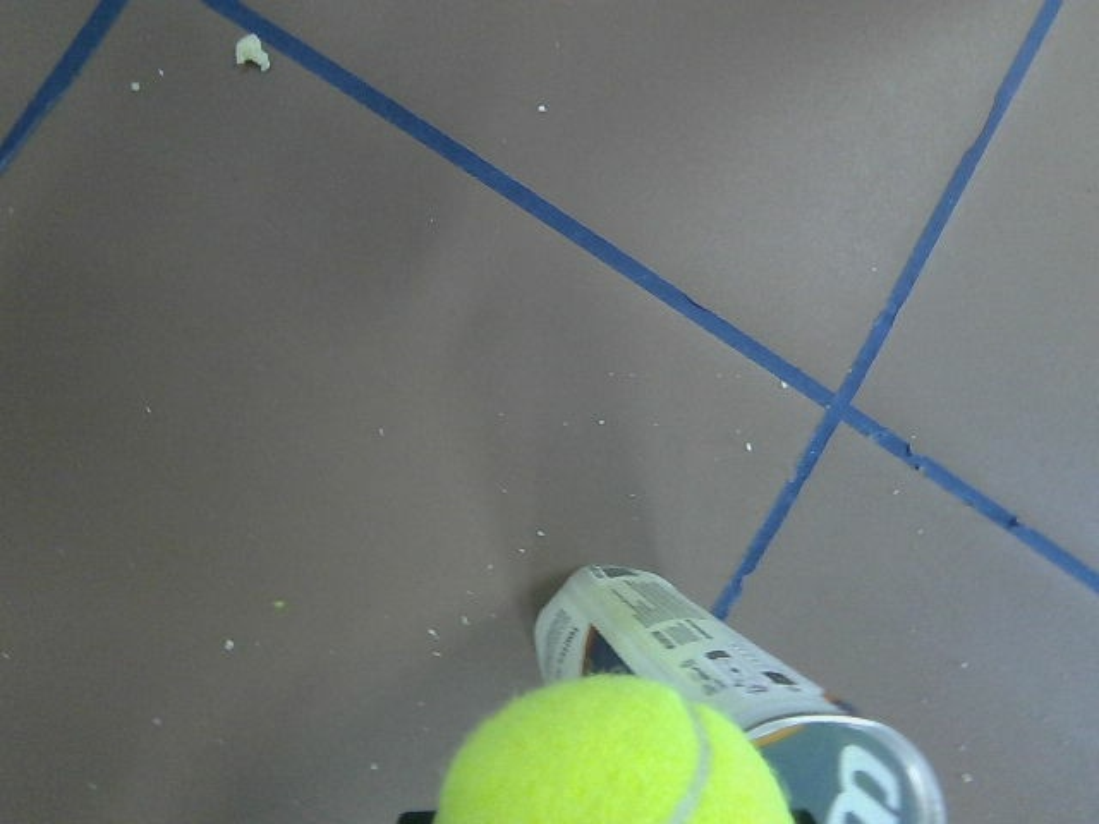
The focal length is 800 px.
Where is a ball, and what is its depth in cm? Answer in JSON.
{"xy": [596, 747], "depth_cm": 15.8}
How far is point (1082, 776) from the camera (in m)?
0.45
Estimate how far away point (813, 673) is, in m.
0.42
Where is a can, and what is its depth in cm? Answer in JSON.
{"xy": [845, 768], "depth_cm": 20.9}
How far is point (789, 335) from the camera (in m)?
0.41
